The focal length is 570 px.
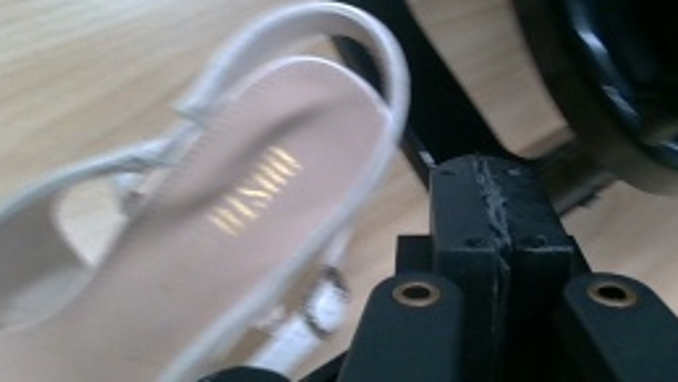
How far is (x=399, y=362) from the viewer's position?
0.204 feet

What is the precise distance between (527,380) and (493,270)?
0.064 ft

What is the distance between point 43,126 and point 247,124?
9.7 cm

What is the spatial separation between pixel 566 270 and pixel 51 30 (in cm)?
22.5

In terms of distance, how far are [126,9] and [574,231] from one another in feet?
0.702

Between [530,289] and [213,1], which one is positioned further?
[213,1]

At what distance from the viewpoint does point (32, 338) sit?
19.7 cm

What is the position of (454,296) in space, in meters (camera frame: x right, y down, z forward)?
(0.015, 0.014, 0.073)

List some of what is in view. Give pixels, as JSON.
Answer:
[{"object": "heel strap", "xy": [318, 32]}]

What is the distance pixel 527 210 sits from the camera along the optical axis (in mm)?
90

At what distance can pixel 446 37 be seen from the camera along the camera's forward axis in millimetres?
273

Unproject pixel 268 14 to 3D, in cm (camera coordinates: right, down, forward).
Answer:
(-3.0, -7.7, 25.7)

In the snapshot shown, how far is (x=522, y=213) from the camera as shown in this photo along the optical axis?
0.089 meters

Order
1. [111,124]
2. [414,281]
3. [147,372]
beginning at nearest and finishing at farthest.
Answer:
[414,281] < [147,372] < [111,124]

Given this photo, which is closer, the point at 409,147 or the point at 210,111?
the point at 210,111

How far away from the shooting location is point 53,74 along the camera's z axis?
0.230m

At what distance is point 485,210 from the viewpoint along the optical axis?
0.299 feet

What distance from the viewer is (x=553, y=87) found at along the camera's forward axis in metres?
0.143
